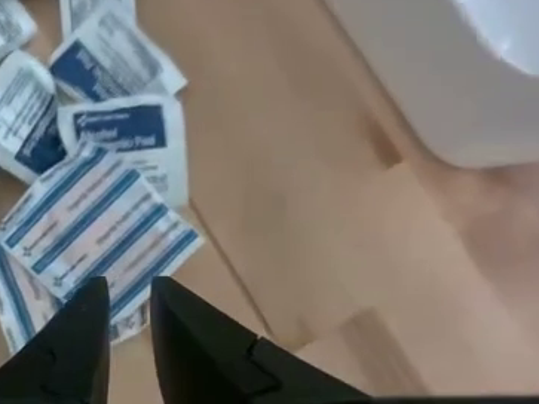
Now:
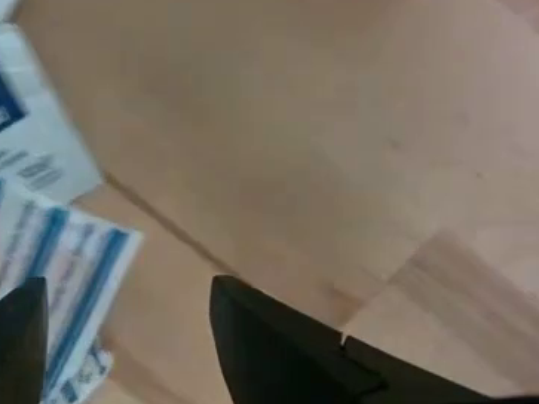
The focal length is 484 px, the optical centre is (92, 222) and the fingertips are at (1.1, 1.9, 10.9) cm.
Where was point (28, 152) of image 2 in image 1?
[157, 167]
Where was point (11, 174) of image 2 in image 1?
[143, 175]
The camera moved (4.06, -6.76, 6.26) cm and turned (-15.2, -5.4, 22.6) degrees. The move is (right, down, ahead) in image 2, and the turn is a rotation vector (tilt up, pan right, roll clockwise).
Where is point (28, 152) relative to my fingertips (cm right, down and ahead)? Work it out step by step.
Same point in image 1: (157, 167)
Lens distortion: small
With the camera's turn undone = (157, 167) rotated by (15.2, 5.4, -22.6) degrees = (155, -2)
Shift in y = -2 - 152 = -154 px
Pixels from centre = -2 - 222 = -224 px
Depth = (focal length * move down - pixels from centre * move ahead) / shift = (484 * (-6.76) - (-224) * 6.26) / (-154) = (-3271.84 - (-1402.24)) / (-154) = -1869.6 / (-154) = 12.1 cm
Right of the camera = (x - centre x) * depth / focal length = (28 - 92) * 12.1 / 484 = -1.6 cm
Down from the camera = (y - centre y) * depth / focal length = (152 - 222) * 12.1 / 484 = -1.8 cm
From the fingertips = (right, down, depth) - fingertips = (-1.6, -1.8, 12.1) - (1.1, 1.9, 10.9) = (-2.7, -3.7, 1.2) cm
Between the fingers? no
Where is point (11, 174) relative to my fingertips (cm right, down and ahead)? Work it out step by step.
Same point in image 1: (143, 175)
Lens distortion: small
With the camera's turn undone = (143, 175) rotated by (15.2, 5.4, -22.6) degrees = (143, 13)
Shift in y = 13 - 174 = -161 px
Pixels from centre = 13 - 222 = -209 px
Depth = (focal length * move down - pixels from centre * move ahead) / shift = (484 * (-6.76) - (-209) * 6.26) / (-161) = (-3271.84 - (-1308.34)) / (-161) = -1963.5 / (-161) = 12.2 cm
Right of the camera = (x - centre x) * depth / focal length = (11 - 92) * 12.2 / 484 = -2.0 cm
Down from the camera = (y - centre y) * depth / focal length = (174 - 222) * 12.2 / 484 = -1.2 cm
From the fingertips = (right, down, depth) - fingertips = (-2.0, -1.2, 12.2) - (1.1, 1.9, 10.9) = (-3.1, -3.1, 1.3) cm
Between the fingers? no
